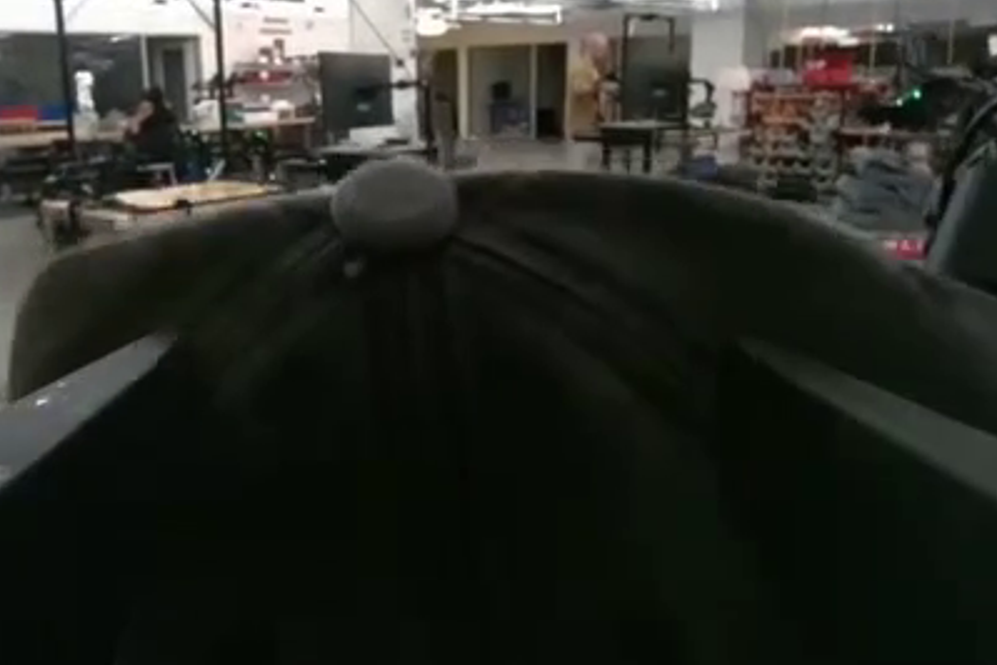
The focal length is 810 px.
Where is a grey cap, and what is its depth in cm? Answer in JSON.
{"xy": [393, 201], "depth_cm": 10.3}
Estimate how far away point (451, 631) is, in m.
0.10
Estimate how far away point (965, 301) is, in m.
0.10
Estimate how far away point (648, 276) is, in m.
0.10
